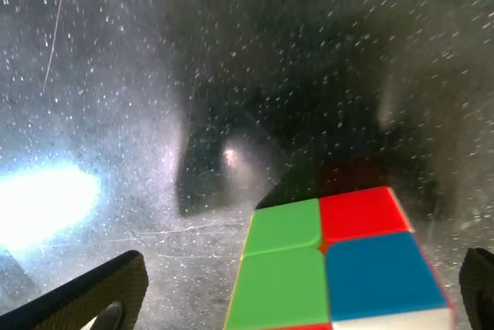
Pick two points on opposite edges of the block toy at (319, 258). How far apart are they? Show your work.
Actual size ~ 4.9 cm
Edges: (241, 258), (424, 258)
Apparent size = 424 - 241 = 183 px
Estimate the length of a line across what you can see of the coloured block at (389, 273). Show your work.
Actual size ~ 2.3 cm
Edges: (327, 281), (428, 269)
Apparent size = sqrt((428 - 327)**2 + (281 - 269)**2) = 102 px
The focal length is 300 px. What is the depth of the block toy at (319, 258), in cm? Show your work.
Depth = focal length * actual size / apparent size = 300 * 4.9 / 183 = 8.0 cm
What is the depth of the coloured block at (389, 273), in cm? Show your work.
Depth = focal length * actual size / apparent size = 300 * 2.3 / 102 = 6.8 cm
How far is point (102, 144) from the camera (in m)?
0.106
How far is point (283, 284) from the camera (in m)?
0.076
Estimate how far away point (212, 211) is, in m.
0.115
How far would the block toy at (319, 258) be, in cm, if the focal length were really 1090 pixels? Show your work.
Depth = focal length * actual size / apparent size = 1090 * 4.9 / 183 = 29.2 cm
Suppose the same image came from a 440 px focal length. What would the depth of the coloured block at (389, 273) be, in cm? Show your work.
Depth = focal length * actual size / apparent size = 440 * 2.3 / 102 = 9.9 cm
